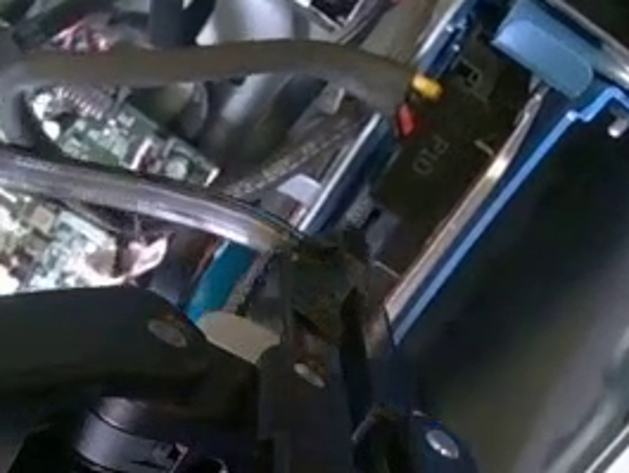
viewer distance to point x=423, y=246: 17 centimeters
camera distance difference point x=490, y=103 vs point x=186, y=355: 5 centimeters
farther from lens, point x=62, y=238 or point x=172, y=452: point x=62, y=238
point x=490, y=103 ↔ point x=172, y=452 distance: 9 centimeters
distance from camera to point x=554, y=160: 30 centimeters
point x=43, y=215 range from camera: 31 centimeters
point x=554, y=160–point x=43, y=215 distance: 17 centimeters
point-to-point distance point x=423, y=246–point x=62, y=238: 18 centimeters
